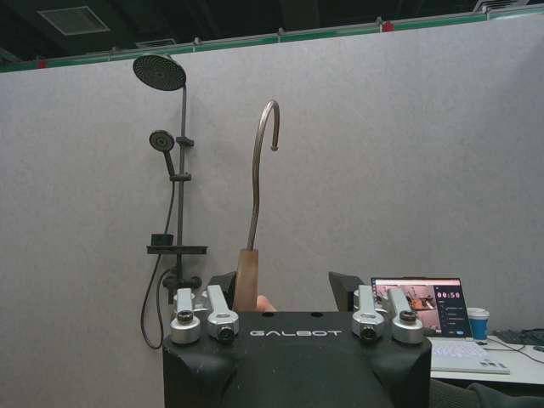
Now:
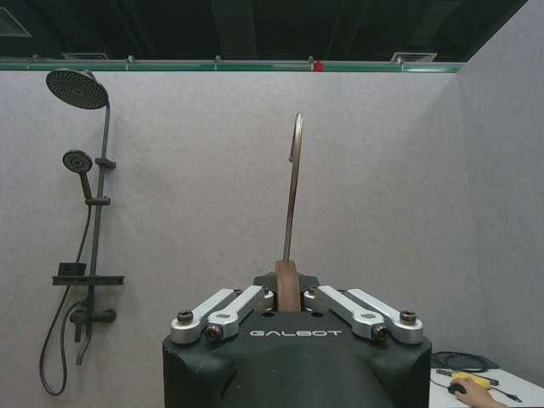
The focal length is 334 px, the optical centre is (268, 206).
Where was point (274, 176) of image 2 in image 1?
[348, 145]
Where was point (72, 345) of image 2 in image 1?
[166, 307]
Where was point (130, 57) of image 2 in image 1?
[196, 39]
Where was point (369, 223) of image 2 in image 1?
[452, 190]
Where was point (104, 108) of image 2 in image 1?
[182, 89]
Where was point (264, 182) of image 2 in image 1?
[338, 152]
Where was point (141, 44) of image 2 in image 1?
[205, 26]
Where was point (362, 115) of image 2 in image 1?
[444, 74]
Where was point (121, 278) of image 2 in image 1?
[205, 248]
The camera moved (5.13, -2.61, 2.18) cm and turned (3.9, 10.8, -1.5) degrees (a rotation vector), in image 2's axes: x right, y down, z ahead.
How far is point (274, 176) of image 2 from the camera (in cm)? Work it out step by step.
Match in image 1: (348, 145)
Lens distortion: small
Without the rotation = (348, 145) rotated by (-3.9, -10.8, 1.5) degrees = (284, 171)
Disparity in x = 284 - 274 = 10 px
Pixels from centre = 284 - 268 = 16 px
Depth = (focal length * move right - pixels from centre * move ahead) / disparity = (334 * 5.13 - 16 * 2.18) / 10 = (1713.42 - 34.88) / 10 = 1678.54 / 10 = 167.9 cm
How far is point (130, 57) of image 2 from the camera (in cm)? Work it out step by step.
Match in image 1: (196, 39)
Lens distortion: small
Without the rotation = (196, 39) rotated by (-3.9, -10.8, 1.5) degrees = (134, 55)
Disparity in x = 134 - 130 = 4 px, too small to triangulate
Depth: about 354.4 cm
